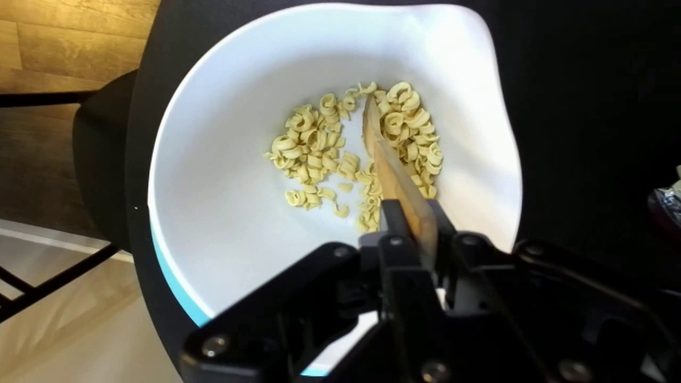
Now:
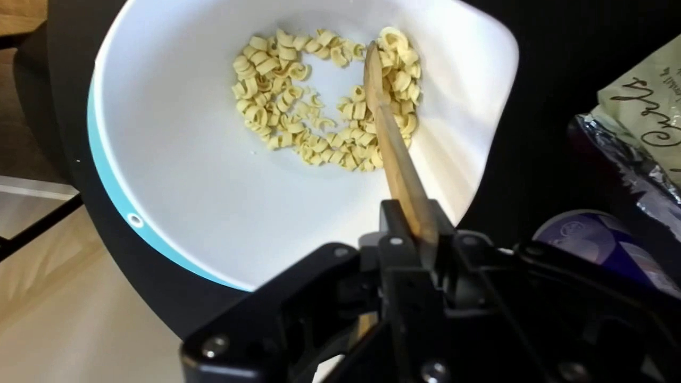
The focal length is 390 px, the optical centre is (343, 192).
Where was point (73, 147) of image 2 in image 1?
[134, 194]
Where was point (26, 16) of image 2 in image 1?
[85, 78]
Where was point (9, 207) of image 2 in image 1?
[31, 255]
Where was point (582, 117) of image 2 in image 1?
[662, 192]
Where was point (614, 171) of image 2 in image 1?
out of view
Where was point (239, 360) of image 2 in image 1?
on the gripper
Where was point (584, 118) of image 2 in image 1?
[664, 192]
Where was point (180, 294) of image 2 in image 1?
hidden
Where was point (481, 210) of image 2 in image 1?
hidden
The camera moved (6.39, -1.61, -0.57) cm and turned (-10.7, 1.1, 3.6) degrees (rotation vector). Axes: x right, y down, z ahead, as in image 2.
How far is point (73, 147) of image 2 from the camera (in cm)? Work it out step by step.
Match in image 1: (134, 194)
Lens distortion: small
Without the rotation = (134, 194) rotated by (10.7, -1.1, -3.6) degrees = (120, 134)
Disparity in x = 120 − 73 = 47 px
Pixels from centre = 120 − 343 = -223 px
Depth = (focal length × move right − pixels from centre × move ahead) / disparity = (390 × 6.39 − (-223) × (-0.57)) / 47 = (2492.1 − 127.11) / 47 = 2364.99 / 47 = 50.3 cm
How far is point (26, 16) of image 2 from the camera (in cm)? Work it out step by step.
Match in image 1: (85, 78)
Lens distortion: small
Without the rotation = (85, 78) rotated by (10.7, -1.1, -3.6) degrees = (45, 10)
Disparity in x = 45 − 26 = 19 px
Pixels from centre = 45 − 343 = -298 px
Depth = (focal length × move right − pixels from centre × move ahead) / disparity = (390 × 6.39 − (-298) × (-0.57)) / 19 = (2492.1 − 169.86) / 19 = 2322.24 / 19 = 122.2 cm
